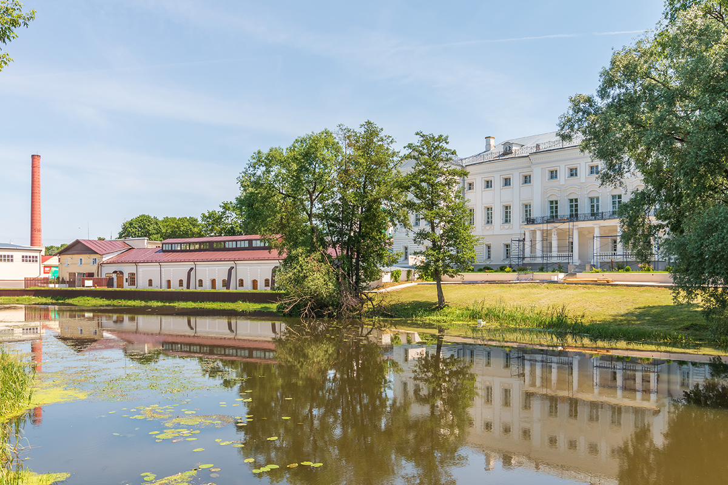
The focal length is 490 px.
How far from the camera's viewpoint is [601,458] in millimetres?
7719

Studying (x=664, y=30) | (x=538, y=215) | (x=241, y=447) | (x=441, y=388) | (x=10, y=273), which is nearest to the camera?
(x=241, y=447)

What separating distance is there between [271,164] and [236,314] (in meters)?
11.0

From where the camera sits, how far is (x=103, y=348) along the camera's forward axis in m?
19.0

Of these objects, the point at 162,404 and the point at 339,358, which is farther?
the point at 339,358

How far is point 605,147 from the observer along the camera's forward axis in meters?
19.8

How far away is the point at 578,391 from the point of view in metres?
11.9

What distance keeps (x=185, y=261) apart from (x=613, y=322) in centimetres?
4424

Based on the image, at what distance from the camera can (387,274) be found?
45.2 m

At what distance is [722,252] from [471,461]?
452 inches

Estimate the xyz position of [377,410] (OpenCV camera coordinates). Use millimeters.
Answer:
(273, 3512, 10281)

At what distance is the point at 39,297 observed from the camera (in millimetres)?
51125

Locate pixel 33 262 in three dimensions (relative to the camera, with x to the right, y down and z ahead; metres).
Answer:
(-45.53, 2.72, 67.69)

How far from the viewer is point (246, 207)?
30375mm

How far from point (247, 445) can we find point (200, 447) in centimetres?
76

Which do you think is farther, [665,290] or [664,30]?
[665,290]

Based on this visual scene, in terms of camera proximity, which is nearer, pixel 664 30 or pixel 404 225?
pixel 664 30

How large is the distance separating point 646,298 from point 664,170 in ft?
27.9

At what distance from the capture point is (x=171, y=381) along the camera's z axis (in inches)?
508

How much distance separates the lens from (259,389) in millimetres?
11953

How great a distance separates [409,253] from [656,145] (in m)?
39.6

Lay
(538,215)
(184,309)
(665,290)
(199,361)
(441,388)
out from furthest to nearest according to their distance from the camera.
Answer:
(538,215), (184,309), (665,290), (199,361), (441,388)

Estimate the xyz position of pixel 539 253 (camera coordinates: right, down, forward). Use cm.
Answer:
(1737, 111, 4856)
